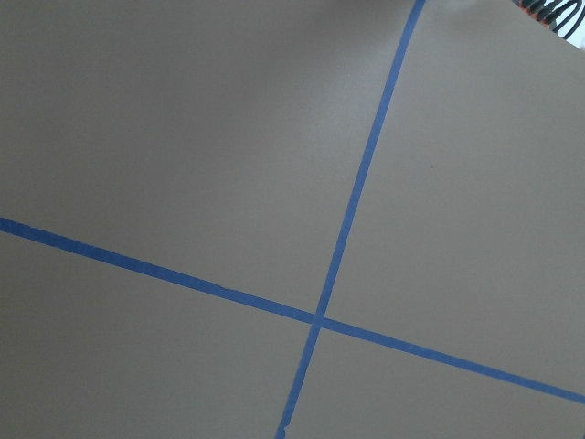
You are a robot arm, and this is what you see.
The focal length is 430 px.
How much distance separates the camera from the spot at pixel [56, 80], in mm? 333mm
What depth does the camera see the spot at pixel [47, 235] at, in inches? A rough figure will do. 13in
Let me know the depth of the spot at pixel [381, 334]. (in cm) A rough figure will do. 43cm
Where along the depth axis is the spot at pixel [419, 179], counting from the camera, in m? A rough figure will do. 0.44m
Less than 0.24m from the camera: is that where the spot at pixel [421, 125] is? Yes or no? no
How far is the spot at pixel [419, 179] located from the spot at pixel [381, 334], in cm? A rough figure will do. 16cm
